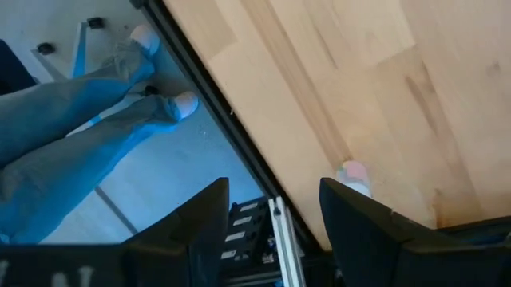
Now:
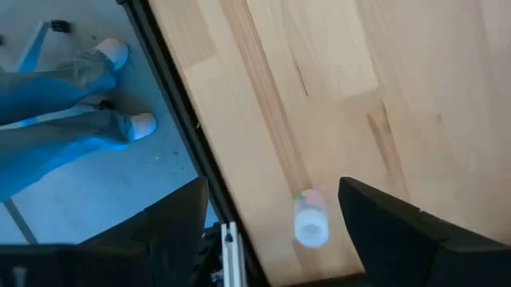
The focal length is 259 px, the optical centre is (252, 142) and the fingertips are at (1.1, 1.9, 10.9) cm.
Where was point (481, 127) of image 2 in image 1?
out of view
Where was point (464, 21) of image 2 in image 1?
out of view
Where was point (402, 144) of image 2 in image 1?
[450, 103]
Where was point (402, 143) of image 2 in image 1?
[449, 102]
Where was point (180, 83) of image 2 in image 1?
[207, 74]
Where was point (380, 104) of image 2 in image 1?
[419, 63]
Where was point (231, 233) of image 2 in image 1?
[278, 207]
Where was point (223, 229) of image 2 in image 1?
[271, 204]
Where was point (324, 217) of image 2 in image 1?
[367, 189]
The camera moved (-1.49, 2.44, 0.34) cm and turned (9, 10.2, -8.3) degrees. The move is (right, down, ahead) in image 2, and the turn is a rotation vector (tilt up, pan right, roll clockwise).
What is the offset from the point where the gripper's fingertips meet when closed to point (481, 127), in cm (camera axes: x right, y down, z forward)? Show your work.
Match in image 1: out of view, so can't triangulate
Depth ~ 24.3 cm
Right of the camera ~ 21.9 cm
Down from the camera ~ -1.3 cm
From the fingertips = (right, down, depth) - fingertips = (21.9, -1.3, 24.3) - (1.1, 1.9, 10.9) = (20.8, -3.2, 13.4) cm
Between the fingers? no
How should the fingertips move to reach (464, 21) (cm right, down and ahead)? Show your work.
Match in image 1: out of view, so can't triangulate
Depth ~ 22.4 cm
Right of the camera ~ 18.6 cm
Down from the camera ~ -10.6 cm
From the fingertips = (right, down, depth) - fingertips = (18.6, -10.6, 22.4) - (1.1, 1.9, 10.9) = (17.5, -12.5, 11.5) cm
Between the fingers? no
